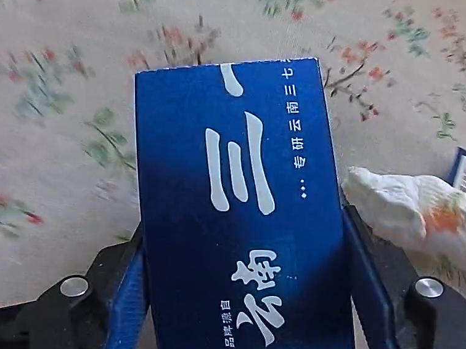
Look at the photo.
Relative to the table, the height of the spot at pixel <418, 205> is 2.4 centimetres.
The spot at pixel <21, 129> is 0.0 centimetres above the table.
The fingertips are 4.0 centimetres off the table.
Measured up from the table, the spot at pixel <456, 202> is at 3.3 centimetres.
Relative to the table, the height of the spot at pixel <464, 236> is 3.3 centimetres.
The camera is 17.0 centimetres above the table.
